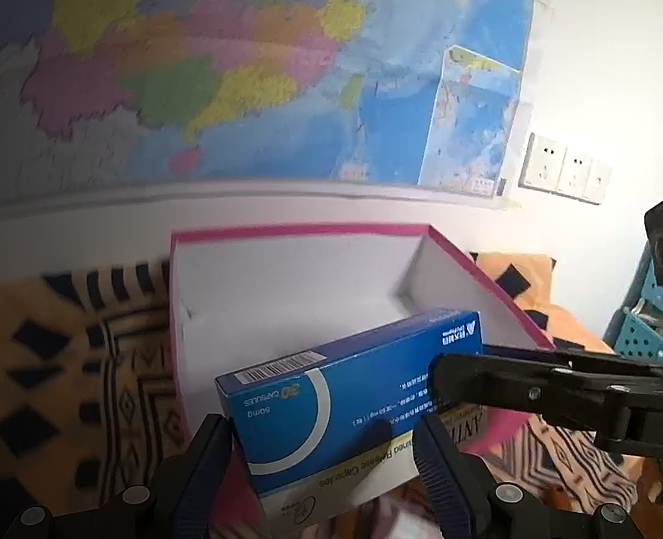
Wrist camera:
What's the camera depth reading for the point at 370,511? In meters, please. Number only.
0.237
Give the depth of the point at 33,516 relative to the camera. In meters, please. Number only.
0.050
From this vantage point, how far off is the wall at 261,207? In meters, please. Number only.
0.410
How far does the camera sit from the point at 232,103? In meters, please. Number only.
0.345
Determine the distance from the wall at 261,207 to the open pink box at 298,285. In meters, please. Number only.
0.096
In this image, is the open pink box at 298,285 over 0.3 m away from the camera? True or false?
True
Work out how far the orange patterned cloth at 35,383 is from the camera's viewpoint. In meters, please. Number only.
0.281
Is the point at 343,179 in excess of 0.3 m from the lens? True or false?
True
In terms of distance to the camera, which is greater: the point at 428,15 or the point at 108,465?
point at 428,15
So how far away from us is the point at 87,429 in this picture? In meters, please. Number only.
0.254
